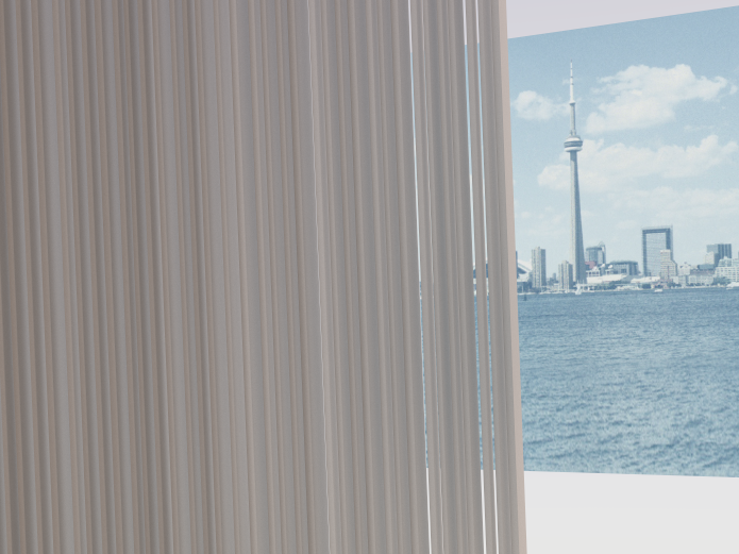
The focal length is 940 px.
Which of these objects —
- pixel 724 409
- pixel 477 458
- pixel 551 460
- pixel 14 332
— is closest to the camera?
pixel 14 332

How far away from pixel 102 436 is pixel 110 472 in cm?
8

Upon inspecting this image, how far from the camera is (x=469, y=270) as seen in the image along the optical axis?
1.96 metres

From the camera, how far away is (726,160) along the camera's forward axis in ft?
95.7

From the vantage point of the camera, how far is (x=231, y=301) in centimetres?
188

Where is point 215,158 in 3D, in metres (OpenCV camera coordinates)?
(-0.31, -0.23, 1.91)

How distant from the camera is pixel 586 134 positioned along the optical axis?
30964 mm

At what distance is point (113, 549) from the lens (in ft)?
6.08

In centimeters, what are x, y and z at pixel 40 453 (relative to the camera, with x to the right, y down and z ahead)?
(-63, 34, 183)

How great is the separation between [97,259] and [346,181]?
20.0 inches

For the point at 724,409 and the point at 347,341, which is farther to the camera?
the point at 724,409

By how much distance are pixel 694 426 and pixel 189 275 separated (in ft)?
98.2

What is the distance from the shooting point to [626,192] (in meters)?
30.4

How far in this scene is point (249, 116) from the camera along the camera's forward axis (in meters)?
1.92

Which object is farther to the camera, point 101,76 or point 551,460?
point 551,460

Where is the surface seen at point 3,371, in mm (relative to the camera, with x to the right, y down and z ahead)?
(-697, 181, 1828)

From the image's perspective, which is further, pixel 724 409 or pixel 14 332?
pixel 724 409

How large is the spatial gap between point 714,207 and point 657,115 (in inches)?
137

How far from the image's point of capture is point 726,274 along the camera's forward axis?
29106 mm

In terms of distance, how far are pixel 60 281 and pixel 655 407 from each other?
98.5 ft

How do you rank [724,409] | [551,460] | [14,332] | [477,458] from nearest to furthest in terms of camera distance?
[14,332] < [477,458] < [724,409] < [551,460]

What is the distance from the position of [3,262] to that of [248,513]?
68cm

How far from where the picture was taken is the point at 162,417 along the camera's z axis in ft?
6.12
